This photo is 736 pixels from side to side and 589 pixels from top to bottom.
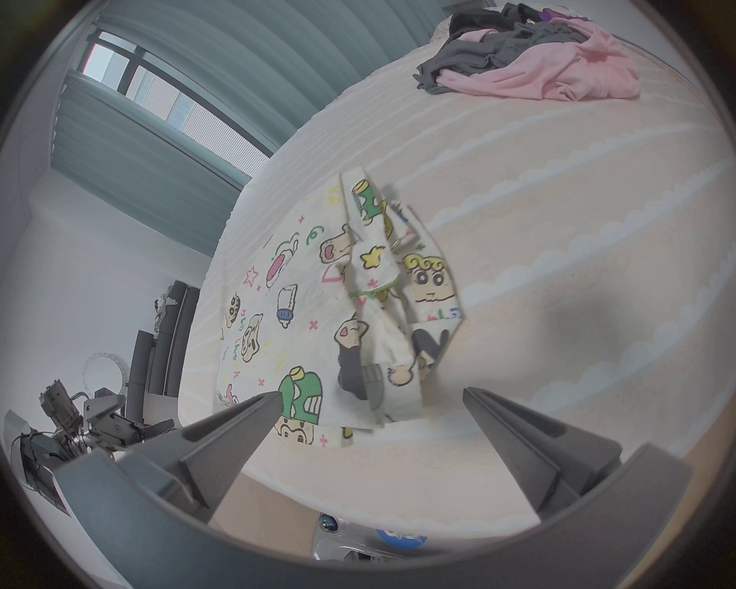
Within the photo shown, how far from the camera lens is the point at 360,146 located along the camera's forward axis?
12.10 inches

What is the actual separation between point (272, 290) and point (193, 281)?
2.51 meters

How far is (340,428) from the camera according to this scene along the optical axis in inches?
4.46

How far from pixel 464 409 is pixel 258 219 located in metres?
0.62

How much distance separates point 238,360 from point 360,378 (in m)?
0.15

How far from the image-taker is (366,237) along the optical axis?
16.0 cm

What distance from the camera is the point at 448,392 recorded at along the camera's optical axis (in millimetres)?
110

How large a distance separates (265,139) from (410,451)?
73.50 inches

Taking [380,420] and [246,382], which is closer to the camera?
[380,420]

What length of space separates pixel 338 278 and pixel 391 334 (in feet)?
0.17

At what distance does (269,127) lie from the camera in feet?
3.54

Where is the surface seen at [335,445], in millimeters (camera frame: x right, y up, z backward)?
(-20, -98, -109)

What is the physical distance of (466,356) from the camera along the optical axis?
113 millimetres

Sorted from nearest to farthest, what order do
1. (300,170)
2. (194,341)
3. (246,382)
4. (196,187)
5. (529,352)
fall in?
1. (529,352)
2. (246,382)
3. (300,170)
4. (194,341)
5. (196,187)

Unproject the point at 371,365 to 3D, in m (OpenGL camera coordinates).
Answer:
(0.003, -0.043, -0.119)

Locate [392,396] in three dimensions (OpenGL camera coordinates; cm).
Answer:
(1.5, -6.0, -11.0)

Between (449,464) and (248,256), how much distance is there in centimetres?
50.9

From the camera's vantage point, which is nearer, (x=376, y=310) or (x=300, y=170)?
(x=376, y=310)

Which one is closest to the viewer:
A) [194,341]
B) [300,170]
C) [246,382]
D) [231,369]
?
[246,382]

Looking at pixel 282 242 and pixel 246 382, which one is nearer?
pixel 246 382

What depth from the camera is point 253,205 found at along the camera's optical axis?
656 mm

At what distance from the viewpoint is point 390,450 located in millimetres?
114

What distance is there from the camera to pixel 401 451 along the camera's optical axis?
109mm
